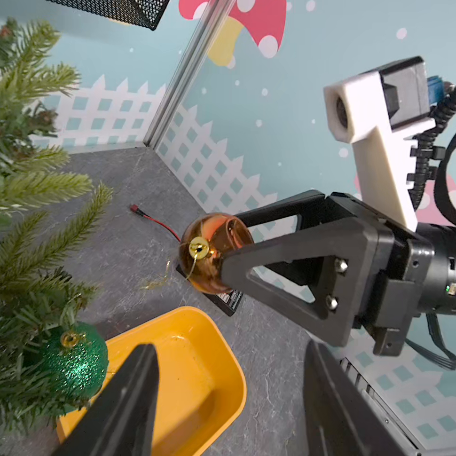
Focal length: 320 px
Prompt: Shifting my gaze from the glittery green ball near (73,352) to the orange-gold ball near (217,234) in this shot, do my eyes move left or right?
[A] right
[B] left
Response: A

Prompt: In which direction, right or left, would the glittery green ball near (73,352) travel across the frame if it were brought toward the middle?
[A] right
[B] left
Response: A

